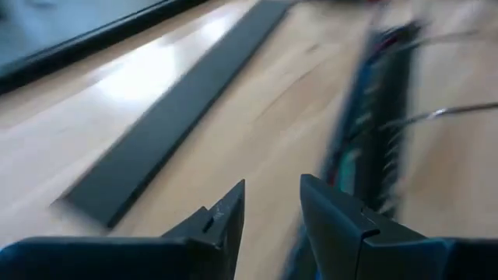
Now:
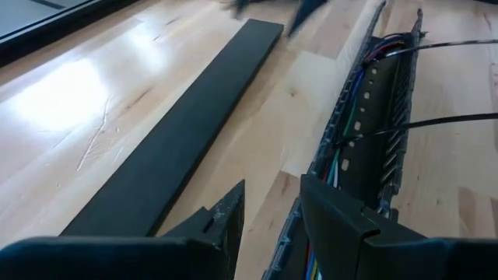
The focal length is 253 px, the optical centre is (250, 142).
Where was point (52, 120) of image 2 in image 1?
[133, 100]
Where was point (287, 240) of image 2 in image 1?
hidden
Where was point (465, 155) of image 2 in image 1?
out of view
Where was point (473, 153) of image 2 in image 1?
out of view
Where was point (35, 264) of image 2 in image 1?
on the gripper
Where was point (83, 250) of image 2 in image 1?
on the gripper
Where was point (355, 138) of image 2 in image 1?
moved
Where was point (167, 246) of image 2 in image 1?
on the gripper
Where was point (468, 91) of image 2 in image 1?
out of view
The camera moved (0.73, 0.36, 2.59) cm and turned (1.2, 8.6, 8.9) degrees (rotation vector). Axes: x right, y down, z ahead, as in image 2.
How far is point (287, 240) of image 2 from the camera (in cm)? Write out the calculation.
In image 1: hidden, so can't triangulate
Depth by eye ≈ 16.6 cm
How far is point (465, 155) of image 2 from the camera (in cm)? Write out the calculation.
In image 1: out of view, so can't triangulate
Depth by eye ≈ 22.1 cm
